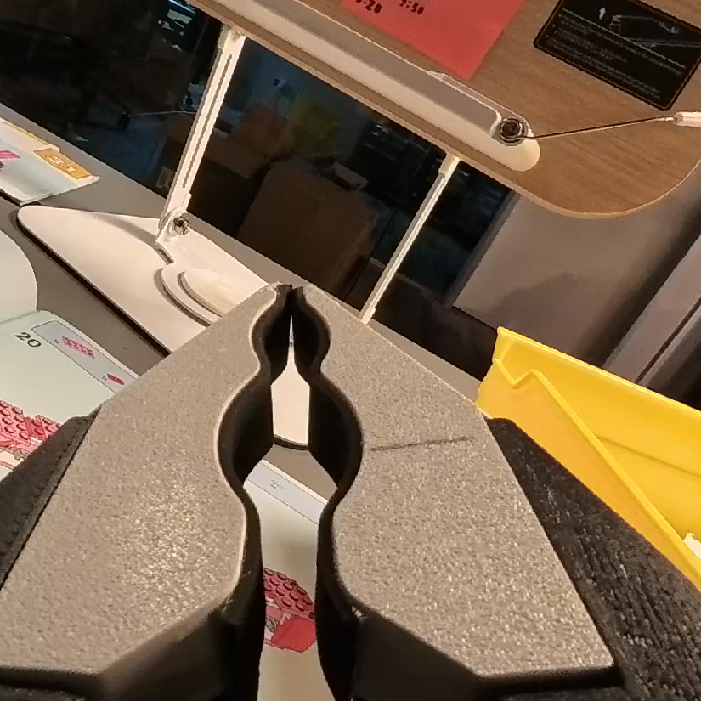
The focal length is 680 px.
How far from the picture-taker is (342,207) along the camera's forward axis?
111.00 inches

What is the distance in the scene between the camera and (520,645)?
0.224 feet

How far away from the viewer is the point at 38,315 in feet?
0.96

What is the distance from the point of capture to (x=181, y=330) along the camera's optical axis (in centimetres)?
35.4

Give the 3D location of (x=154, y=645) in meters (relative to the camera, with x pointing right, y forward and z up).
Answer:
(-0.019, 0.065, -0.029)

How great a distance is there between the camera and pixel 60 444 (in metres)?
0.09

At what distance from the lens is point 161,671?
0.07m

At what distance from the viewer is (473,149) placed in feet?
1.08

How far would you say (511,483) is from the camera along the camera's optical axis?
0.286 feet

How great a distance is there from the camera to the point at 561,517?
0.273ft
